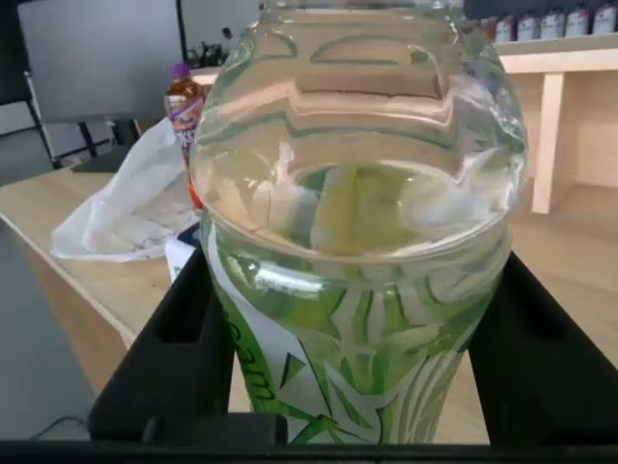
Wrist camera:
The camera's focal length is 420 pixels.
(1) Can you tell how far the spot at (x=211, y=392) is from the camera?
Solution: 3 in
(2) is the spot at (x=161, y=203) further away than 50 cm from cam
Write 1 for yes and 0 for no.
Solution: 1
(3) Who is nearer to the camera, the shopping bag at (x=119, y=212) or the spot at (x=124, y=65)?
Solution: The shopping bag at (x=119, y=212)
